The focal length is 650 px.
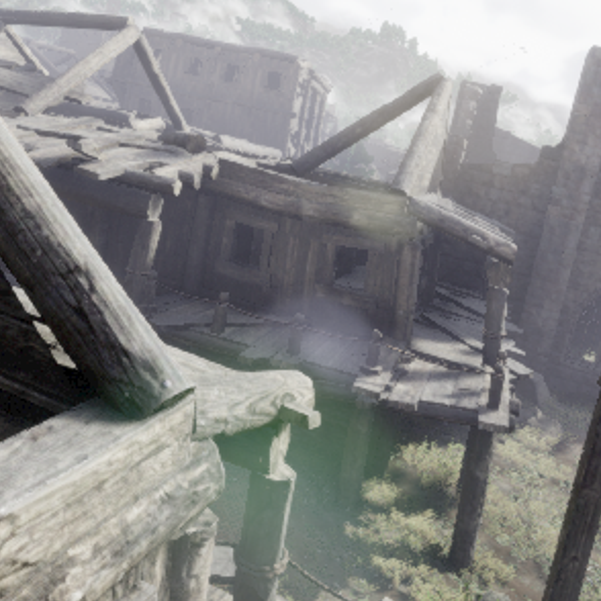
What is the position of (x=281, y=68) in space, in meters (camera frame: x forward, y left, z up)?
(34.15, 0.91, 12.34)

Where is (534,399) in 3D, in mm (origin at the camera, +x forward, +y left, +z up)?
(19760, -7265, -3008)

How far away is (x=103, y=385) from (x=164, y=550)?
116cm

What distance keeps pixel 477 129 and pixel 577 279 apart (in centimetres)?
1259

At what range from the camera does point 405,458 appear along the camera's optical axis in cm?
1510

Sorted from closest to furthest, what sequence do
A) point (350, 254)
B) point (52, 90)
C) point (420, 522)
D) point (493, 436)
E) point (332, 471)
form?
1. point (493, 436)
2. point (420, 522)
3. point (332, 471)
4. point (52, 90)
5. point (350, 254)

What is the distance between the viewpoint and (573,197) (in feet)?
72.8

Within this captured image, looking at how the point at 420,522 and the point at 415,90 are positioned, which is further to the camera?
the point at 415,90

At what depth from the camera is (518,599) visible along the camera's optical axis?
11.2m

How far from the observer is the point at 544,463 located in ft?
52.0

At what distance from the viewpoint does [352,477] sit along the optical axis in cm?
1221

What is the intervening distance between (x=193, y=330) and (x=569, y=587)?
26.0ft

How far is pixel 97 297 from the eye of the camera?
11.9 feet

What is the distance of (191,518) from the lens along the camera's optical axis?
4026 millimetres

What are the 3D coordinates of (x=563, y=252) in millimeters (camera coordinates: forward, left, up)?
(22487, -9412, 1753)

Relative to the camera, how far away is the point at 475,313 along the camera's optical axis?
62.2 feet

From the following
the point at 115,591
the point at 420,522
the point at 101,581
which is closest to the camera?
the point at 101,581

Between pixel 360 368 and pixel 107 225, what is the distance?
23.5 ft

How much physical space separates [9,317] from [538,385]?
18.6 m

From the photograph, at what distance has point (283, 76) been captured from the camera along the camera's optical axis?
34136 millimetres

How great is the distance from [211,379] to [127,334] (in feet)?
2.93

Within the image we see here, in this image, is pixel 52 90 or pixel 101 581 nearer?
pixel 101 581

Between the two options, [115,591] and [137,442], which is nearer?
[137,442]
